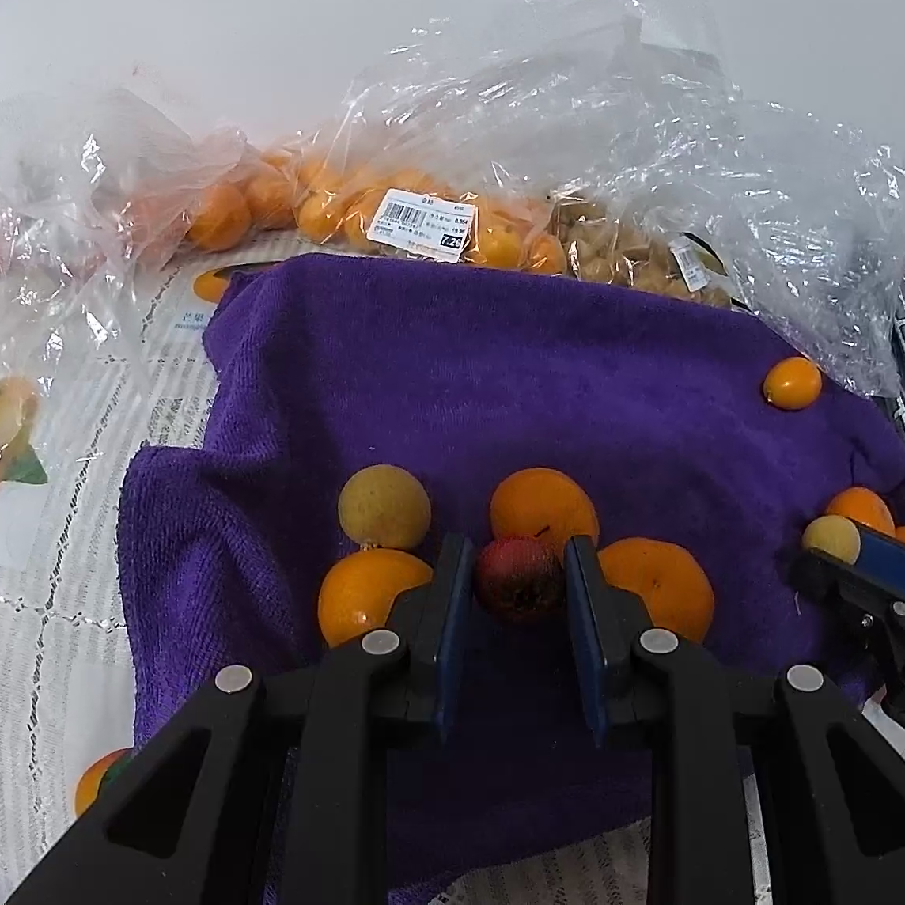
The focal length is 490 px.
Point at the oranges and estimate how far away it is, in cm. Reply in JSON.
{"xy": [543, 508], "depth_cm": 14.1}
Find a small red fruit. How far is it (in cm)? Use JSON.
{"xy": [519, 577], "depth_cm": 11.2}
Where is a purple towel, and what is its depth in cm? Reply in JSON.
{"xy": [525, 368], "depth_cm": 22.4}
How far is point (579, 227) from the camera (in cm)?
29.8
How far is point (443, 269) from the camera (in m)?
0.208
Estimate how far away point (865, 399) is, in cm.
24.9
